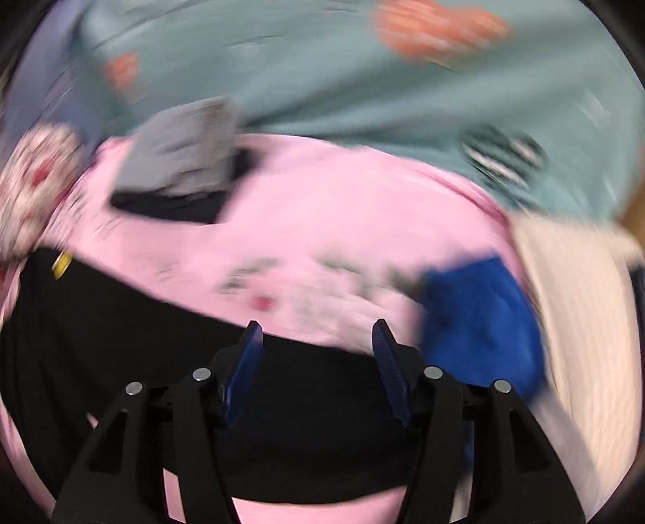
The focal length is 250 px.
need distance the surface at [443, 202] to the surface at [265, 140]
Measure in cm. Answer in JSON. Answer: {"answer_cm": 25.0}
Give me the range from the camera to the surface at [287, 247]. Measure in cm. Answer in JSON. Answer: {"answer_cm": 25.0}
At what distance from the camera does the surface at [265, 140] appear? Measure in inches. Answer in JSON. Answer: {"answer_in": 12.3}
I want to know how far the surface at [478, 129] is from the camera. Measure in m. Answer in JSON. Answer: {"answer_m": 0.272}
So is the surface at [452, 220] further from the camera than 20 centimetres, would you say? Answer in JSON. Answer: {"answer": true}
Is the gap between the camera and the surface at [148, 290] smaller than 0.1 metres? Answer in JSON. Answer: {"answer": false}
